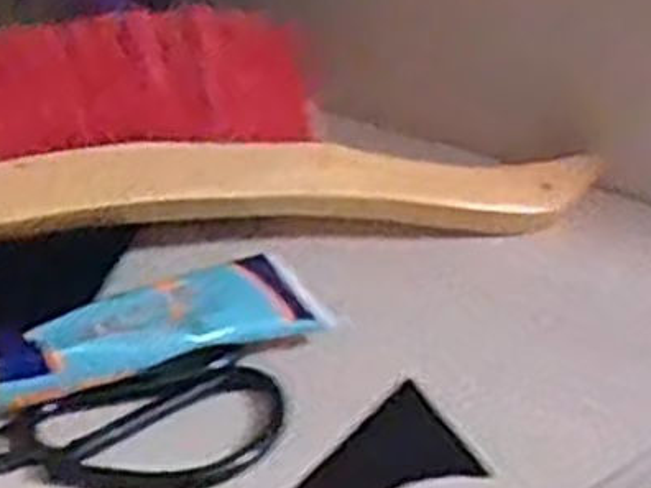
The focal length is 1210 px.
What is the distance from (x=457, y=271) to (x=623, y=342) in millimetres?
78

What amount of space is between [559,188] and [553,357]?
0.306 ft

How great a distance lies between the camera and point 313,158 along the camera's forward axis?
57.1 cm

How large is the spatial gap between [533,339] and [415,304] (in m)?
0.054

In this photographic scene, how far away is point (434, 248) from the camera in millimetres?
579

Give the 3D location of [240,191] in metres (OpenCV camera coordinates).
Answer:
(-0.039, -0.024, 0.560)

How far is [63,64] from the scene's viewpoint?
0.551 meters

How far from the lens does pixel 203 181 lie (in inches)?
21.86

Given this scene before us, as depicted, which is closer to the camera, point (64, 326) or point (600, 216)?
point (64, 326)

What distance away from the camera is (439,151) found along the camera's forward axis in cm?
66.5

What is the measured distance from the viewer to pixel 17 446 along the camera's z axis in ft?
1.525

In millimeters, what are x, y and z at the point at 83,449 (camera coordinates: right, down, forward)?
(-93, 79, 467)

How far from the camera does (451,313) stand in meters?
0.561

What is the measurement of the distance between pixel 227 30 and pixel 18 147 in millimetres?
120

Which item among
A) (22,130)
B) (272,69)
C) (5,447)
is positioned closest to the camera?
(5,447)

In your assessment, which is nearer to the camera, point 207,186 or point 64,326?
point 64,326

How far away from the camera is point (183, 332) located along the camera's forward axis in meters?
0.493

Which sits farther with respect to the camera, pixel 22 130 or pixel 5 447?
pixel 22 130

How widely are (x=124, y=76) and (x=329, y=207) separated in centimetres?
11.5

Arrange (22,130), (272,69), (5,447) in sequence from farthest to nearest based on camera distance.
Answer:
(272,69) → (22,130) → (5,447)

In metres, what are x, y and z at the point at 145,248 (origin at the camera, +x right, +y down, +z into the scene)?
(-0.085, 0.003, 0.573)

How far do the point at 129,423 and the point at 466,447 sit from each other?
0.438 ft

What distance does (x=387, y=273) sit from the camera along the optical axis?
0.569m
